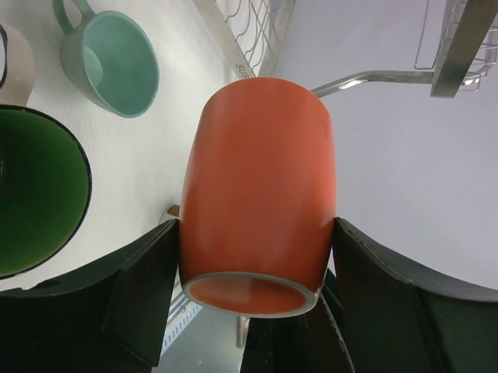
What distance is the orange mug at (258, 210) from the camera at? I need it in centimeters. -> 11.7 centimeters, roughly.
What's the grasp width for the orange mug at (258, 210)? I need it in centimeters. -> 7.0 centimeters, roughly.
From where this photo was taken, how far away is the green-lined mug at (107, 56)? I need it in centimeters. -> I'd say 31.4 centimeters.
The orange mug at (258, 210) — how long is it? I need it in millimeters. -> Roughly 114 millimeters at its longest.
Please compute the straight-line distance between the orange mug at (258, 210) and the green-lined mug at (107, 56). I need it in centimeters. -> It comes to 28.9 centimeters.
